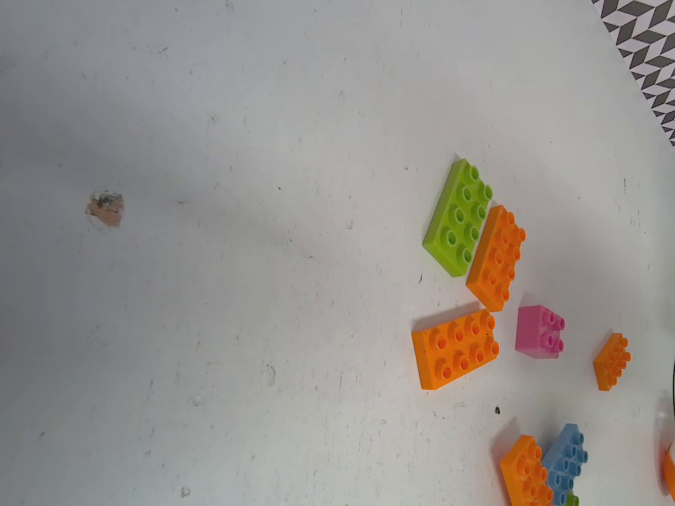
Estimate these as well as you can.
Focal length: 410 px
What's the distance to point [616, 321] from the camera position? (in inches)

15.5in.

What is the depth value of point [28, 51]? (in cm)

15.3cm.

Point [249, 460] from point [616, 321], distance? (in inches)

16.2in.

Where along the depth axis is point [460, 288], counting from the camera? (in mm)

253mm.

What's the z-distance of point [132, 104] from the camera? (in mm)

166mm.

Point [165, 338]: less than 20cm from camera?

Yes.

